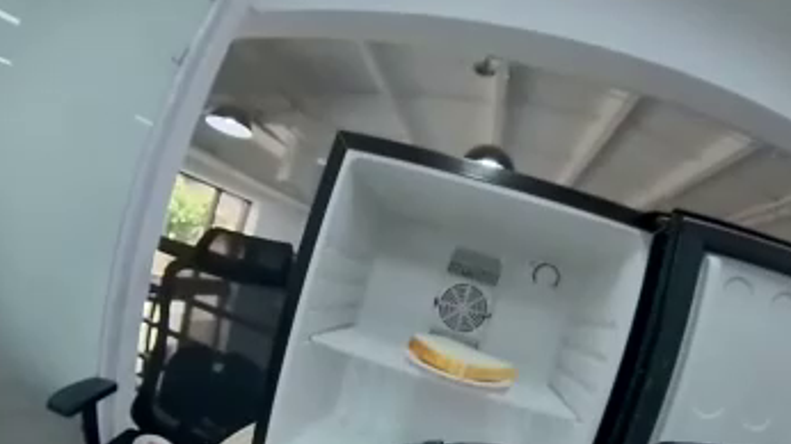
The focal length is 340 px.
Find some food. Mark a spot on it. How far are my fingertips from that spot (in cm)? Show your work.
Where the fingertips would meet: at (460, 433), depth ≈ 11.0 cm
Food: at (444, 355), depth ≈ 42.9 cm
Forward = object depth - fingertip depth = 42.9 - 11.0 = 31.9 cm
Right of the fingertips ≈ 0.2 cm
Down from the fingertips ≈ 5.0 cm
Straight-line distance = sqrt(forward^2 + right^2 + down^2) = sqrt(31.9^2 + 0.2^2 + 5.0^2) = 32.3 cm
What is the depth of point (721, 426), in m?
0.28
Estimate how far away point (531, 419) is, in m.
0.56
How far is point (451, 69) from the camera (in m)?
2.79
